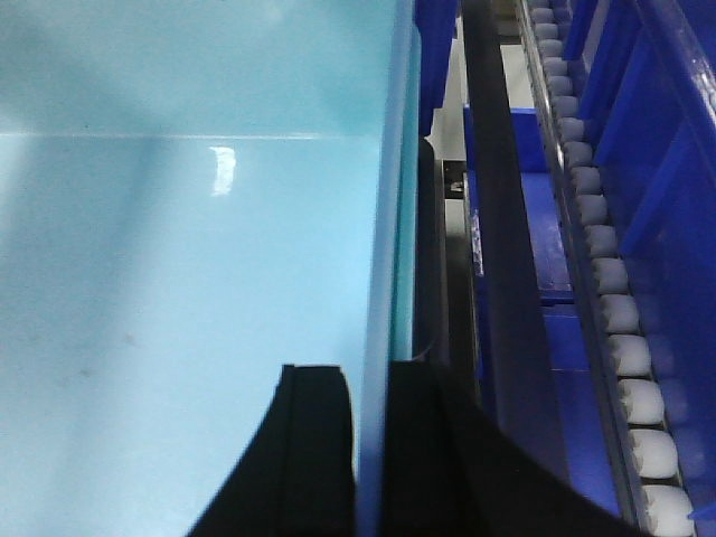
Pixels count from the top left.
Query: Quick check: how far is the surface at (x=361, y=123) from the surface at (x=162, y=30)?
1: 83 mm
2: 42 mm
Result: 1
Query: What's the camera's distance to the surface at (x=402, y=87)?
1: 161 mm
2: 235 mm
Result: 1
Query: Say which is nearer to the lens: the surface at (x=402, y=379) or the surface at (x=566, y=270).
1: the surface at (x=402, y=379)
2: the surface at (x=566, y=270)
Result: 1
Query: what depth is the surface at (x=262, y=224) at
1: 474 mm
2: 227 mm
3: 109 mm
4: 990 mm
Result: 2
